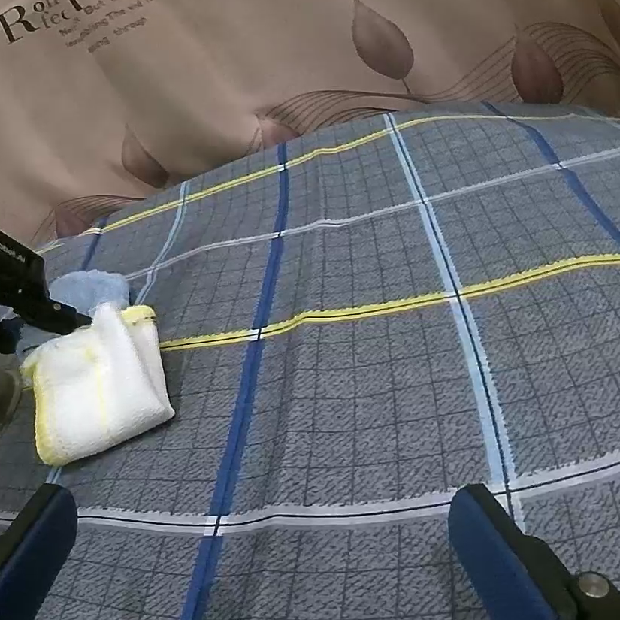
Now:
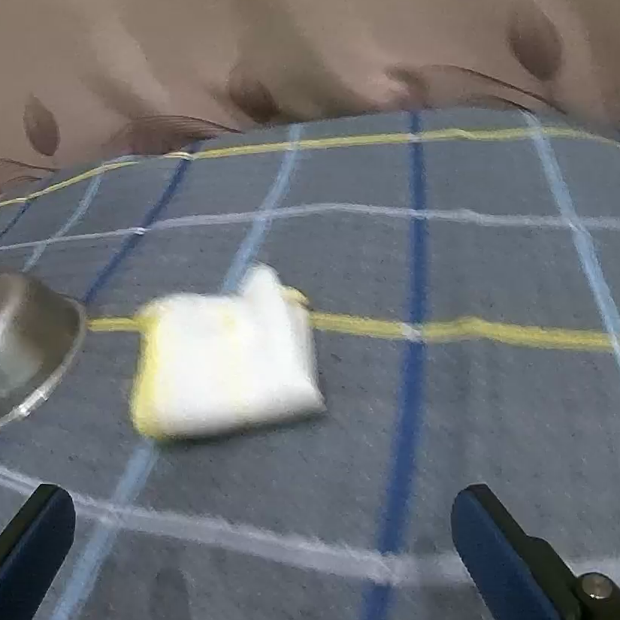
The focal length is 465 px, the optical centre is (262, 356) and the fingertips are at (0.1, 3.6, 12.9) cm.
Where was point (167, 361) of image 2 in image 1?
[49, 400]
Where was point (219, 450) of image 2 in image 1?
[103, 460]
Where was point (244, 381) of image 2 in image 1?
[107, 402]
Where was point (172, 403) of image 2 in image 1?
[59, 432]
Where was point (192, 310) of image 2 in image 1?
[61, 353]
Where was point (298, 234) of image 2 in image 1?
[177, 277]
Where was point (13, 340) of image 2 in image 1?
out of view
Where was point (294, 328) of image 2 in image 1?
[138, 346]
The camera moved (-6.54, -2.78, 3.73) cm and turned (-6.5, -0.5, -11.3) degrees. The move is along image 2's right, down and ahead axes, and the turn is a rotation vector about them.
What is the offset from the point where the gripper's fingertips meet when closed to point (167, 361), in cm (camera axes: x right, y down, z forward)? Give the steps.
Match in image 1: (49, 400)
Lens distortion: too large to triangulate
Depth by eye ≈ 18.0 cm
Right of the camera = (x - centre x) × depth / focal length = (167 - 262) × 18.0 / 465 = -3.7 cm
Down from the camera = (y - centre y) × depth / focal length = (361 - 356) × 18.0 / 465 = 0.2 cm
Offset = (right, down, depth) - fingertips = (-3.7, 0.2, 18.0) - (0.1, 3.6, 12.9) = (-3.8, -3.4, 5.1) cm
Would the fingertips close on that exact spot? no
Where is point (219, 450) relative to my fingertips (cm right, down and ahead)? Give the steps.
Match in image 1: (103, 460)
Lens distortion: too large to triangulate
Depth by eye ≈ 18.0 cm
Right of the camera = (x - centre x) × depth / focal length = (219 - 262) × 18.0 / 465 = -1.7 cm
Down from the camera = (y - centre y) × depth / focal length = (450 - 356) × 18.0 / 465 = 3.6 cm
Offset = (right, down, depth) - fingertips = (-1.7, 3.6, 18.0) - (0.1, 3.6, 12.9) = (-1.8, 0.0, 5.1) cm
Would the fingertips close on that exact spot? no
